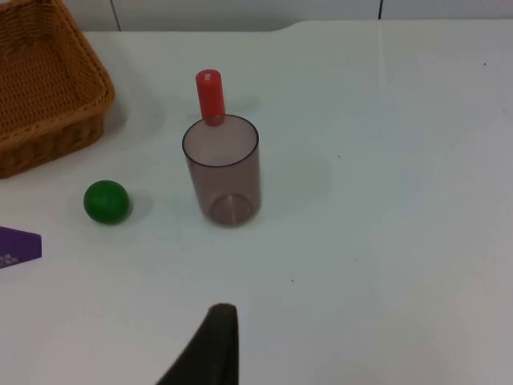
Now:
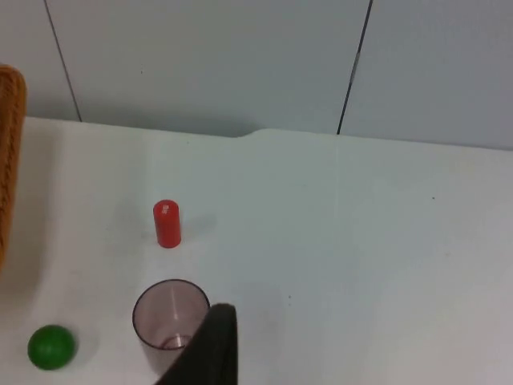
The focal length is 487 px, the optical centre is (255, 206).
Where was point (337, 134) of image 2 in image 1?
[378, 19]
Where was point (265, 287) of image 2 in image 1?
[313, 150]
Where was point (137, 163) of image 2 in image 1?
[177, 60]
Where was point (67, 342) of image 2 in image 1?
[122, 196]
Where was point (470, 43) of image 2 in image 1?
out of view
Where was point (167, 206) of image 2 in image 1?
[209, 74]
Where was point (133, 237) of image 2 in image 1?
[178, 119]
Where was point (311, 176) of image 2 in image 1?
[353, 56]
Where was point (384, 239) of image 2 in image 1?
[435, 101]
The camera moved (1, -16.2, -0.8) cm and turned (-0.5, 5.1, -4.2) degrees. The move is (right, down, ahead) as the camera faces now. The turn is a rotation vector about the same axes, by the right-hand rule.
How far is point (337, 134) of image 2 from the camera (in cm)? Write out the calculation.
Same point in image 1: (378, 19)
Lens distortion: small
Without the rotation = (378, 19) rotated by (0.5, -5.1, 4.2) degrees = (346, 26)
Disparity in y = 26 − 134 = -108 px
Pixels from centre = 26 − 206 = -180 px
Depth = (focal length × move down − pixels from centre × move ahead) ÷ disparity = (487 × (-16.2) − (-180) × (-0.8)) ÷ (-108) = (-7889.4 − 144) ÷ (-108) = -8033.4 ÷ (-108) = 74.4 cm
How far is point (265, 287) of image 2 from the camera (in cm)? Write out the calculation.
Same point in image 1: (313, 150)
Lens distortion: small
Without the rotation = (313, 150) rotated by (0.5, -5.1, 4.2) degrees = (274, 149)
Disparity in y = 149 − 287 = -138 px
Pixels from centre = 149 − 206 = -57 px
Depth = (focal length × move down − pixels from centre × move ahead) ÷ disparity = (487 × (-16.2) − (-57) × (-0.8)) ÷ (-138) = (-7889.4 − 45.6) ÷ (-138) = -7935 ÷ (-138) = 57.5 cm
